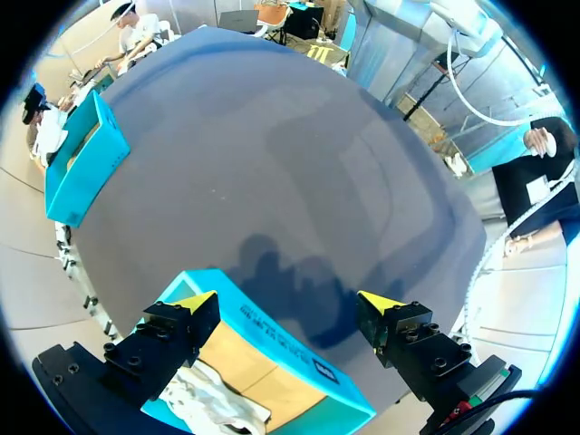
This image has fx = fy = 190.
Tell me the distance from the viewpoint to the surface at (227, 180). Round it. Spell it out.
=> thirty-seven centimetres
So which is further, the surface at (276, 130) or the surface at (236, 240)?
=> the surface at (276, 130)
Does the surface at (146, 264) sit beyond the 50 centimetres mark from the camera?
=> no
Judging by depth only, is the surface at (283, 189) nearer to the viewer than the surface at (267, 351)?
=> no
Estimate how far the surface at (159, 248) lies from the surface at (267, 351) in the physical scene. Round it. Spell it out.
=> twenty-nine centimetres
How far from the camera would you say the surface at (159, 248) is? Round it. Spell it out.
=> thirty-three centimetres
